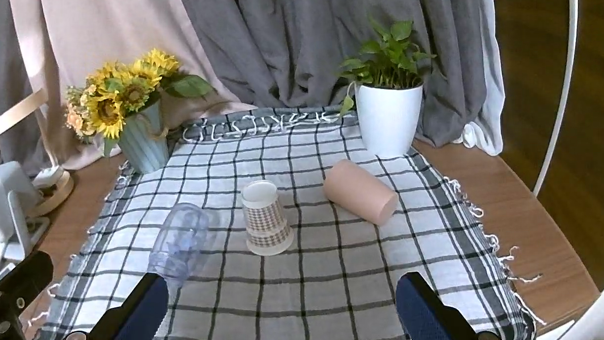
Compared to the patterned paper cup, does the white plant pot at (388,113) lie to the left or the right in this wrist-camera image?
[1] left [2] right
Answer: 2
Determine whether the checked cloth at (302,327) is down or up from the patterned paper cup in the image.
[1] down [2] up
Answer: 1
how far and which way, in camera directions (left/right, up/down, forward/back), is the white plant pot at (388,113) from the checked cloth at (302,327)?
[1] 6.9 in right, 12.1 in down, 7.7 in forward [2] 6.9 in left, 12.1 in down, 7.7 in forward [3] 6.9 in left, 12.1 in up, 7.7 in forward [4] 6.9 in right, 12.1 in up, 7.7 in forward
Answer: 4
